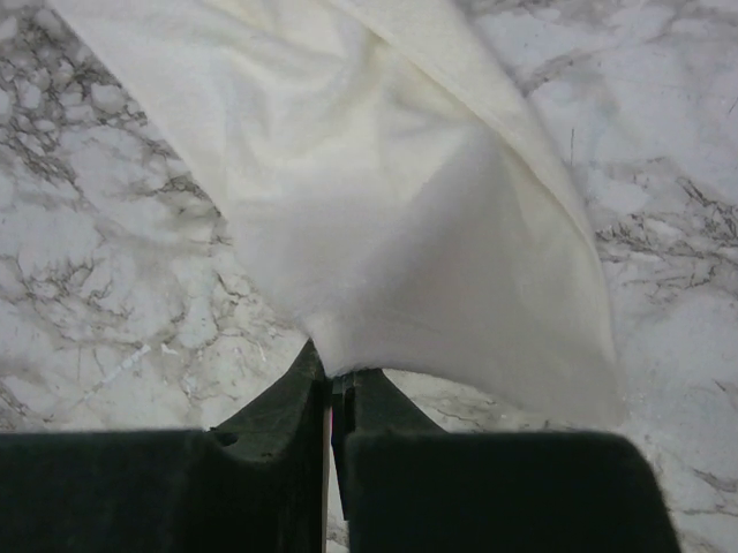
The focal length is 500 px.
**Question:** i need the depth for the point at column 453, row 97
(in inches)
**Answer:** approximately 10.4 in

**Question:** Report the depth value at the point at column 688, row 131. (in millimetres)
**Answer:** approximately 271 mm

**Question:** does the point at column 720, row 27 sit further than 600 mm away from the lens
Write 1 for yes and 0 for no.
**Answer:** 0

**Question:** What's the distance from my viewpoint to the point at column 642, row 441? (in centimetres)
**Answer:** approximately 28.1 cm

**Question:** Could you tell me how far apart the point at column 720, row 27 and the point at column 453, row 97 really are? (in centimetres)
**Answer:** approximately 14.6 cm

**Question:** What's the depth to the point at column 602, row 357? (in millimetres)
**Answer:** approximately 283 mm

